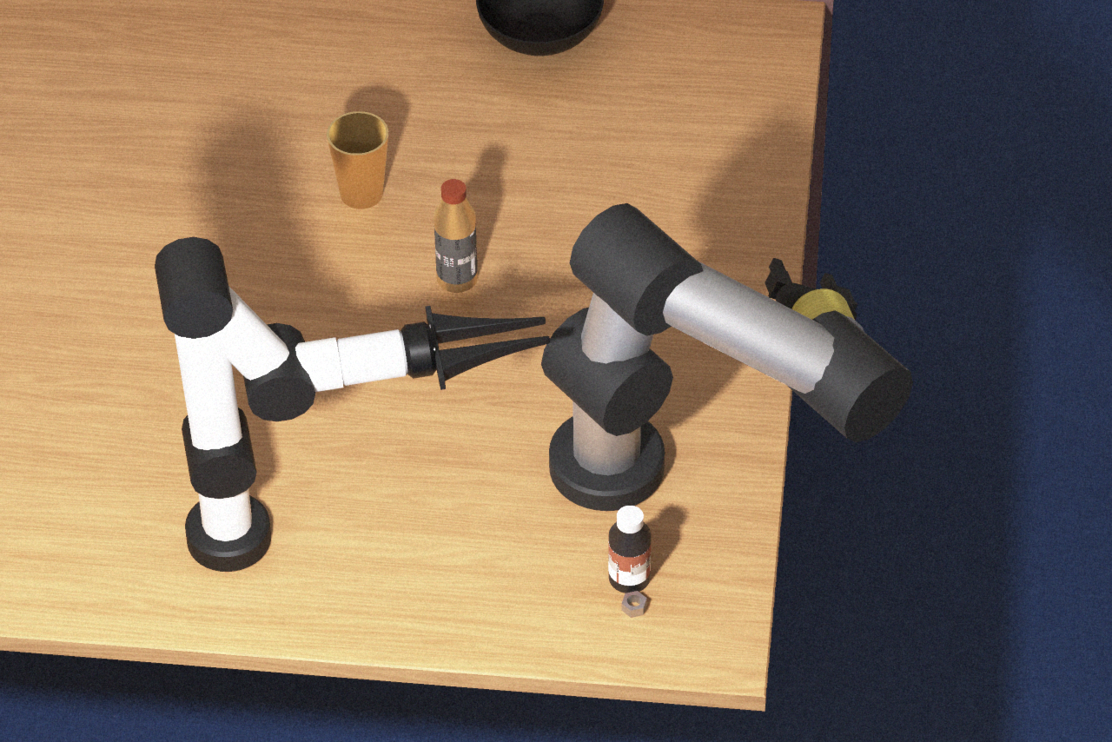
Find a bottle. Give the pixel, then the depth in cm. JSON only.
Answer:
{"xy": [455, 239], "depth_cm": 465.2}

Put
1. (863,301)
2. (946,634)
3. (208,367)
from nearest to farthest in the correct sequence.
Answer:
(208,367) → (946,634) → (863,301)

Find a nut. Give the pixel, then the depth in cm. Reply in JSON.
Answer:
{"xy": [632, 599], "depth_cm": 439.8}

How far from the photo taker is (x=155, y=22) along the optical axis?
16.551 feet

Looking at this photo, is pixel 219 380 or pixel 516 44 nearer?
pixel 219 380

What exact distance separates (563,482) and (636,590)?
6.49 inches

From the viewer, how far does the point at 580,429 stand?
4.44m

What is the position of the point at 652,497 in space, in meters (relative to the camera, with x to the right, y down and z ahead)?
(0.113, 0.147, 4.506)

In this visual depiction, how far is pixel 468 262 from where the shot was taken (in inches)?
184.67

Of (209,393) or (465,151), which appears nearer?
(209,393)

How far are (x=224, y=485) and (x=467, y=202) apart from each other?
0.53 m

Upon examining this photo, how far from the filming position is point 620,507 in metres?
4.49

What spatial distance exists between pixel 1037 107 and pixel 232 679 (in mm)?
1573

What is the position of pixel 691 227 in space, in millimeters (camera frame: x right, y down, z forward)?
(167, -178, 4792)

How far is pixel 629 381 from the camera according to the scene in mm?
4341

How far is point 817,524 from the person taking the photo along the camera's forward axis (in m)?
5.30

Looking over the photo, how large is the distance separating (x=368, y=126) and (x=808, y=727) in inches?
39.16

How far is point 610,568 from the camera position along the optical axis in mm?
4401

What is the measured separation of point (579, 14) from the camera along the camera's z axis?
198.01 inches
